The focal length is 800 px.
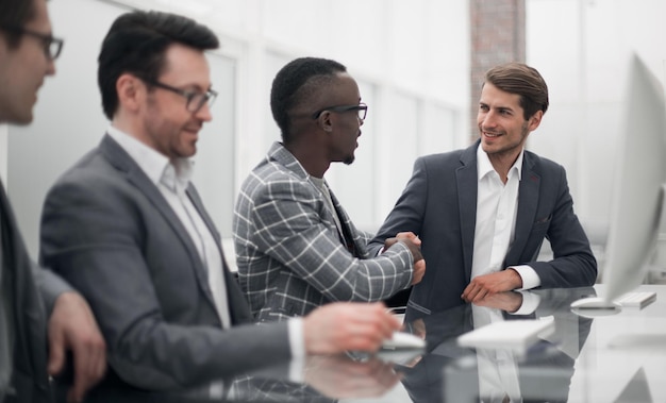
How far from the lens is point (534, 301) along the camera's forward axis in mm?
2139

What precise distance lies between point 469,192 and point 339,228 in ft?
2.42

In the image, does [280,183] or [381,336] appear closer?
[381,336]

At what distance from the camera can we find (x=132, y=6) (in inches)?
167

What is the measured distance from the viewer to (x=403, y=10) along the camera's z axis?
25.0ft

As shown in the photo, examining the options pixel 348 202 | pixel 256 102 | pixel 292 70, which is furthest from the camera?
pixel 348 202

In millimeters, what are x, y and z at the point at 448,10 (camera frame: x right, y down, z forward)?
(1142, -1895, 7914)

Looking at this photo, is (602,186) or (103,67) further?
(602,186)

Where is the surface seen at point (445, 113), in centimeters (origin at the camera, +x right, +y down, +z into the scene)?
(118, -93, 844)

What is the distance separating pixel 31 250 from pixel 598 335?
9.01ft

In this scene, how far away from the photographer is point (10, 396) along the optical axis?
1.20 m

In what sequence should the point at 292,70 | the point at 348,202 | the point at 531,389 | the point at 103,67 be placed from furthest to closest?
the point at 348,202, the point at 292,70, the point at 103,67, the point at 531,389

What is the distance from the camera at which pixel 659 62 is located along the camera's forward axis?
5.58 m

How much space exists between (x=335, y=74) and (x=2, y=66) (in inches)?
40.2

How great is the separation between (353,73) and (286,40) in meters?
1.19

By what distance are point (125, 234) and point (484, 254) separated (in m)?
1.69

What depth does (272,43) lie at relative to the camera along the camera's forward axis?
557 cm

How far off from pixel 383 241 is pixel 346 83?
63 centimetres

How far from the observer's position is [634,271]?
1431mm

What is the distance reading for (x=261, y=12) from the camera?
5316 mm

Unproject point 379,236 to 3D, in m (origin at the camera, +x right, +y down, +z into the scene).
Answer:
(0.15, 0.12, 2.66)

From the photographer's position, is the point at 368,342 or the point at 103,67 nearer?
the point at 368,342

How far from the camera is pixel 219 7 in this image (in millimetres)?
4941
